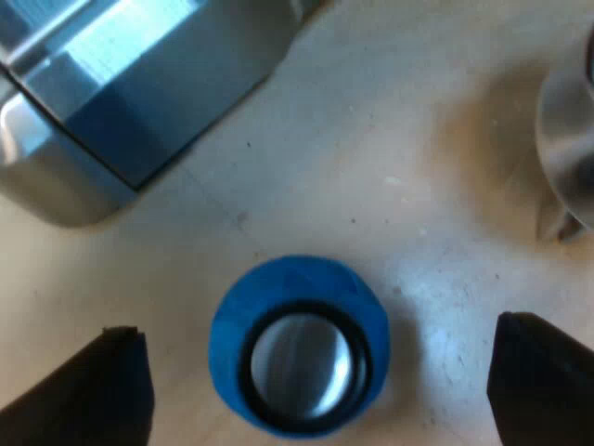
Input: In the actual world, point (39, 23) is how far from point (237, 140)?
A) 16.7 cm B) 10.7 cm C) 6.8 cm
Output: C
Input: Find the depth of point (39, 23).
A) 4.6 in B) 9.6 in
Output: A
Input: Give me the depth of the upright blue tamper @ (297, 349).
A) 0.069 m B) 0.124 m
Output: B
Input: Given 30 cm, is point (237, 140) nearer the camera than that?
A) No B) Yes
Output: B
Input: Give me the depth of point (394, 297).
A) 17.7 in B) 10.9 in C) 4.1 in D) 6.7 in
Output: D
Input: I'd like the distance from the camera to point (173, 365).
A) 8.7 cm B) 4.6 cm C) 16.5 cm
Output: C
